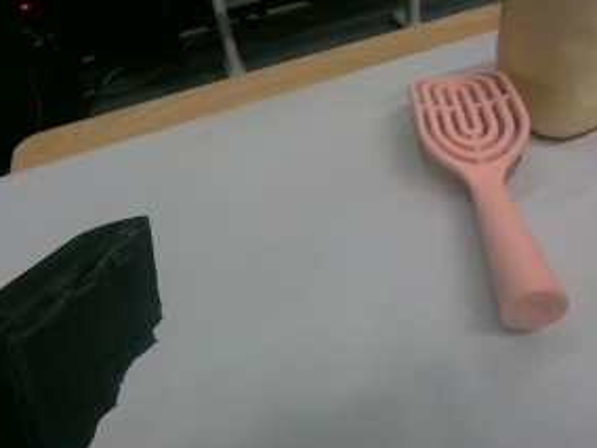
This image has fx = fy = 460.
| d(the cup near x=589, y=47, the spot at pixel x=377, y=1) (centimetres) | 199.4 |
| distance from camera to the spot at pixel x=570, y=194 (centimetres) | 27.9 |
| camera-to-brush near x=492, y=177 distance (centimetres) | 26.6 |
